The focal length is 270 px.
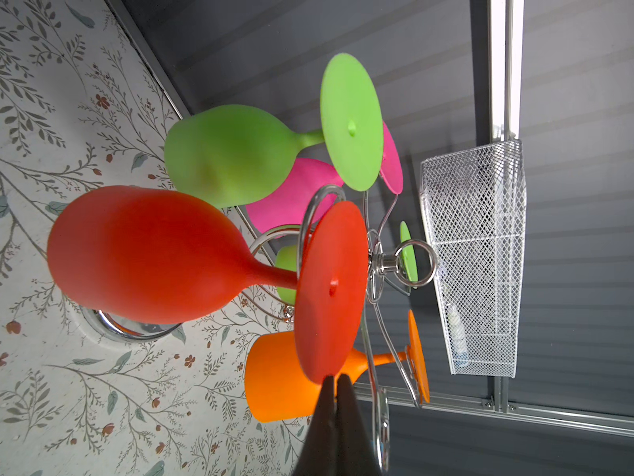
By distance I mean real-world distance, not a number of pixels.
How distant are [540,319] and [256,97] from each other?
0.667 metres

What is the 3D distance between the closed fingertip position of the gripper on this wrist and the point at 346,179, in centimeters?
10.8

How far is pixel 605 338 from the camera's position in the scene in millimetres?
487

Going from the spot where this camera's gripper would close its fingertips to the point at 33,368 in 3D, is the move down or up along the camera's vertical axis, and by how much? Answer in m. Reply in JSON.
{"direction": "down", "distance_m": 0.067}

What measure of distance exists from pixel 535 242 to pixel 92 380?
2.098ft

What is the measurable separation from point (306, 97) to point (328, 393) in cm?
40.7

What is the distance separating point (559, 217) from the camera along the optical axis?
1.262 feet

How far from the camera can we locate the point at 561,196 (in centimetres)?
36.6

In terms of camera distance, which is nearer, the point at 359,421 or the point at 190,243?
the point at 359,421

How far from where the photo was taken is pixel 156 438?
1.203 feet

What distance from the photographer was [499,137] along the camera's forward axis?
32.6 cm

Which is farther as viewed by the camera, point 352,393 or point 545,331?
point 545,331

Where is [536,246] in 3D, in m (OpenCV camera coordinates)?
(0.371, 0.014, 0.424)

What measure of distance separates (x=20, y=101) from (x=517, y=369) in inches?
38.54

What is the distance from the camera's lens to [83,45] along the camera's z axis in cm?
34.4

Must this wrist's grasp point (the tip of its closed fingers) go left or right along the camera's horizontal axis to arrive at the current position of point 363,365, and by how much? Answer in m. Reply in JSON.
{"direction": "right", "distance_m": 0.041}

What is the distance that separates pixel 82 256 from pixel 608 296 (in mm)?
701

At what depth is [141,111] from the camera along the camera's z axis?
39.6 cm

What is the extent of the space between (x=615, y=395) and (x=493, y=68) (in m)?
0.781

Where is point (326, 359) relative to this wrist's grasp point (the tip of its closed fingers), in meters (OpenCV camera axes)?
(-0.002, -0.003, 0.018)

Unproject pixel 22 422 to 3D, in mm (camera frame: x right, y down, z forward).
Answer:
(-275, 161, 270)

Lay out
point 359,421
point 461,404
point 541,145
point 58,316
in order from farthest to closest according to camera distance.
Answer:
point 461,404 > point 541,145 > point 58,316 > point 359,421

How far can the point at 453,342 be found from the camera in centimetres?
47.2

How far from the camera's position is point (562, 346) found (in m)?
0.535

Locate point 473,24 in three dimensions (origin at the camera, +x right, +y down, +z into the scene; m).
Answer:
(0.180, -0.228, 0.293)

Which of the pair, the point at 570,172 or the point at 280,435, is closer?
the point at 570,172

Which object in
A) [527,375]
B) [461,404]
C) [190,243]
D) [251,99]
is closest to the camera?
[190,243]
